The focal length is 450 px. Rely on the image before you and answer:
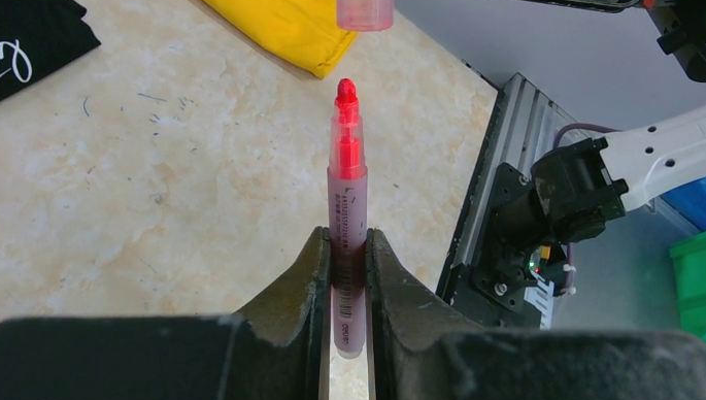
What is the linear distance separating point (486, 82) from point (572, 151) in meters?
0.278

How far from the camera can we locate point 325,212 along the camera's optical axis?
43.7 cm

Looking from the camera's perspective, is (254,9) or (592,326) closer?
(254,9)

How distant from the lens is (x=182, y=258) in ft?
1.162

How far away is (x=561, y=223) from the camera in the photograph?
441 mm

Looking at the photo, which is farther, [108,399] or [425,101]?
[425,101]

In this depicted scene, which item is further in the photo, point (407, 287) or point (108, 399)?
point (407, 287)

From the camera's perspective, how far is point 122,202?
35.0cm

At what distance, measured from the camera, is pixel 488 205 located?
0.538 m

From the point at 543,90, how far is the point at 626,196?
375 millimetres

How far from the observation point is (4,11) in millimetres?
335

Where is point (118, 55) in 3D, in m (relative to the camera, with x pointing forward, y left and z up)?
(0.401, 0.217, 0.134)

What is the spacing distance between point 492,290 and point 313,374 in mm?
438

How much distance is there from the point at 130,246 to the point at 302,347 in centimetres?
31.9

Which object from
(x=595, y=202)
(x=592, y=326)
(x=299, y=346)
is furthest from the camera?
(x=592, y=326)

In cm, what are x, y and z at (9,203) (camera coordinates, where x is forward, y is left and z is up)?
(31.2, 24.5, -0.3)

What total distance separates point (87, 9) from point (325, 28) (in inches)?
9.75

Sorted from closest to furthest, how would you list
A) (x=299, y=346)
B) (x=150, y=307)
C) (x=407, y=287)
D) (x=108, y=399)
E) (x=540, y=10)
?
(x=108, y=399), (x=299, y=346), (x=407, y=287), (x=150, y=307), (x=540, y=10)

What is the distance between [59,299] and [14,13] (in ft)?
0.744

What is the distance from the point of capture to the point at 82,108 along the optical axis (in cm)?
36.5

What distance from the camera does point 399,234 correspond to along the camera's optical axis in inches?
18.48

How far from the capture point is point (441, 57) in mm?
648

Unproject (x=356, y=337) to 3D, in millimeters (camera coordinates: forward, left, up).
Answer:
(150, -1, -46)
